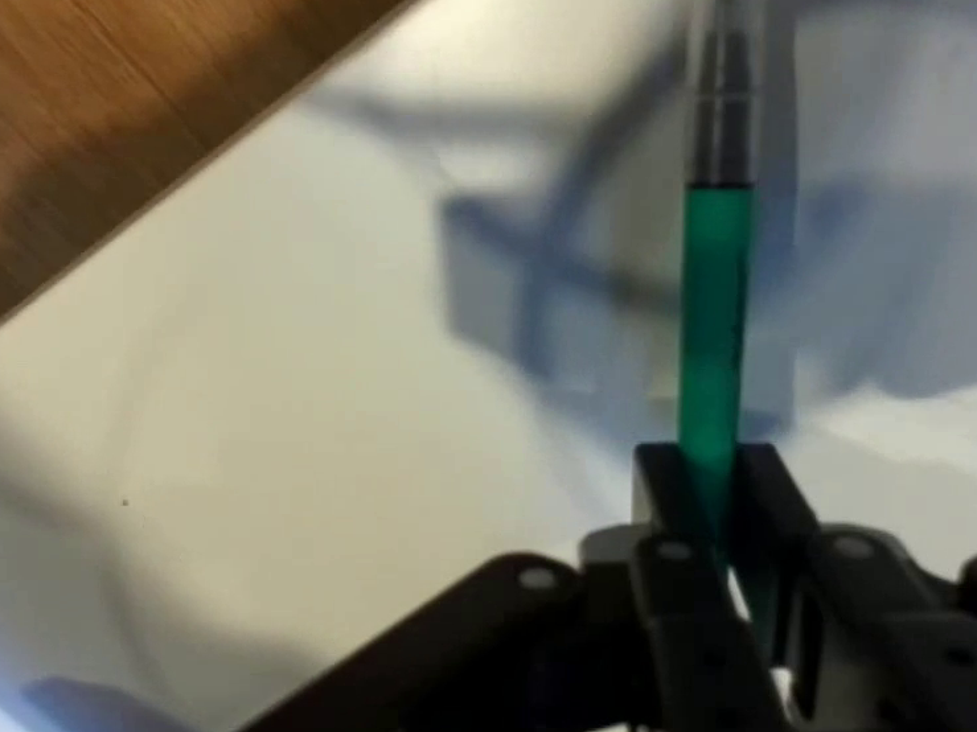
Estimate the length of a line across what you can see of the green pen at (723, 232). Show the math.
True size ≈ 1.1 cm
Opposite edges: (684, 230), (753, 234)
Size in pixels = sqrt((753 - 684)^2 + (234 - 230)^2) = 69 px
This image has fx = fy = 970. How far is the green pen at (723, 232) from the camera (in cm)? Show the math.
Depth = focal length * true size / size in pixels = 970 * 1.1 / 69 = 15.5 cm
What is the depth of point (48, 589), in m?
0.229
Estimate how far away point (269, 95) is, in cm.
89.2
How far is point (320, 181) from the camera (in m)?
0.175
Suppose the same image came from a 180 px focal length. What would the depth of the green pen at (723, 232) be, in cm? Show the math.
Depth = focal length * true size / size in pixels = 180 * 1.1 / 69 = 2.9 cm
